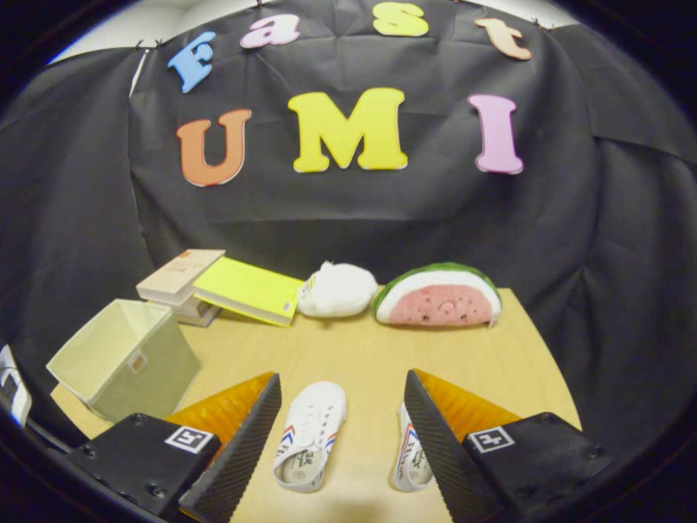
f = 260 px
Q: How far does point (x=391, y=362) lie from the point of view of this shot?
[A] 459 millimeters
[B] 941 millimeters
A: [A]
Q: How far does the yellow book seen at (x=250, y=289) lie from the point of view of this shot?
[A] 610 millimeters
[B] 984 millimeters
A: [A]
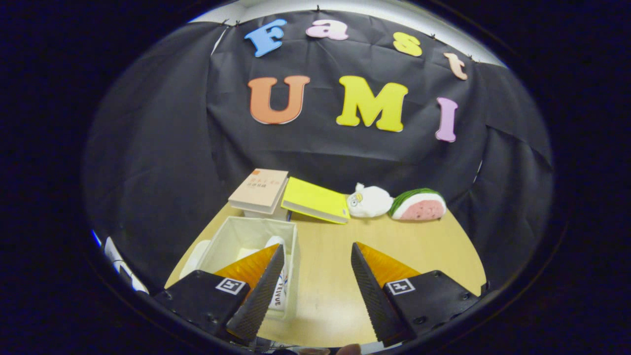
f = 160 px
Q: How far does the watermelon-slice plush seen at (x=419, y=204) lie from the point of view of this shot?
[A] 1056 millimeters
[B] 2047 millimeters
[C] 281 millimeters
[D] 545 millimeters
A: [D]
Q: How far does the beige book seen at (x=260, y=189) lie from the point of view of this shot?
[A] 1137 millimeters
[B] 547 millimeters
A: [B]
